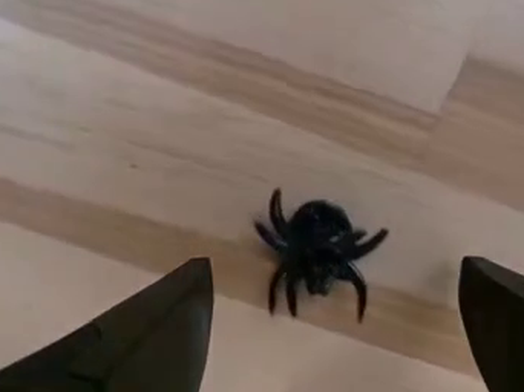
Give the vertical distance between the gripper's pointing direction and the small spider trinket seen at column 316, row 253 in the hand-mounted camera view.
0.3 cm up
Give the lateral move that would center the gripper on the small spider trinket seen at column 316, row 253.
0.6 cm to the left
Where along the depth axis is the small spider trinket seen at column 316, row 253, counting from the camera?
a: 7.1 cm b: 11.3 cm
b
